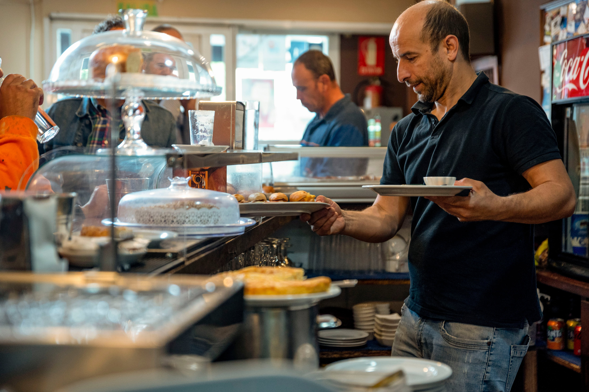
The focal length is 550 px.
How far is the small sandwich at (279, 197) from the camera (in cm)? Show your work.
Edges: (268, 197), (288, 197)
True span ~ 6.8 cm
Span in pixels = 288 - 268 = 20 px
Distance = focal length * true span / span in pixels = 550 * 6.8 / 20 = 187.0 cm
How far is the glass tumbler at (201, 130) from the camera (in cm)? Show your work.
Edges: (201, 110), (201, 145)
True span ~ 11.7 cm
Span in pixels = 145 - 110 = 35 px
Distance = focal length * true span / span in pixels = 550 * 11.7 / 35 = 183.9 cm
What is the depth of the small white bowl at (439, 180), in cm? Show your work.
Edges: (423, 180), (455, 180)
True span ~ 8.9 cm
Span in pixels = 455 - 423 = 32 px
Distance = focal length * true span / span in pixels = 550 * 8.9 / 32 = 153.0 cm
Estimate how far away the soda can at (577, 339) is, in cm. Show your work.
Edges: (577, 324), (577, 355)
True span ~ 16.5 cm
Span in pixels = 355 - 324 = 31 px
Distance = focal length * true span / span in pixels = 550 * 16.5 / 31 = 292.7 cm
